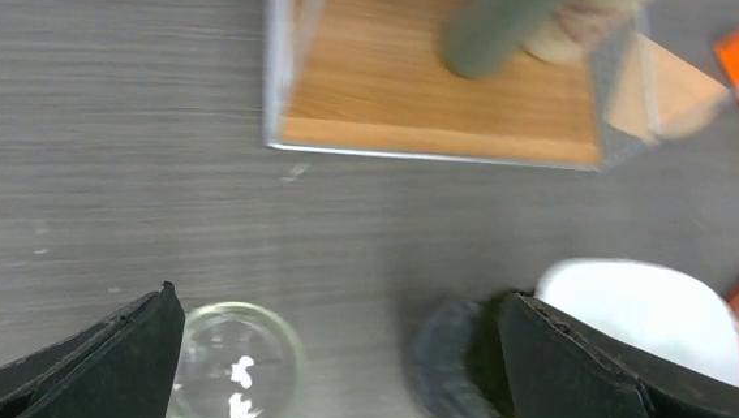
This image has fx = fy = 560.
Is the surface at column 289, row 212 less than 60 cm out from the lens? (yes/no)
yes
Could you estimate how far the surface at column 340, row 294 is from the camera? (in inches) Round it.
The distance between the lens and the surface at column 340, row 294 is 17 in.
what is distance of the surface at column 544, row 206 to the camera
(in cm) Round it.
The range from the camera to the surface at column 544, row 206 is 50 cm.
